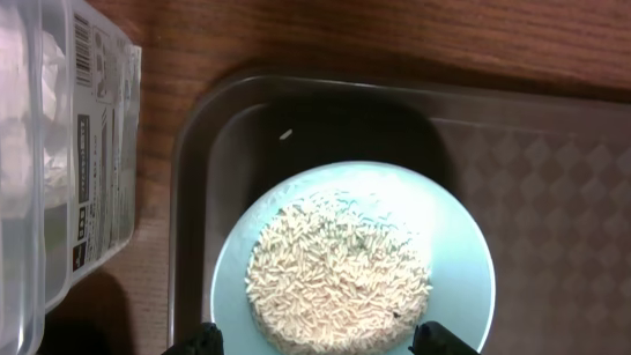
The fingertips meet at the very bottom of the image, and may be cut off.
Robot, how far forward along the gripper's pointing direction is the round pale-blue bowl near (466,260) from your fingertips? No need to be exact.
7 cm along the approach axis.
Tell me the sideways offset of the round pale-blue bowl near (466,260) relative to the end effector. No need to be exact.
Around 7 cm to the right.
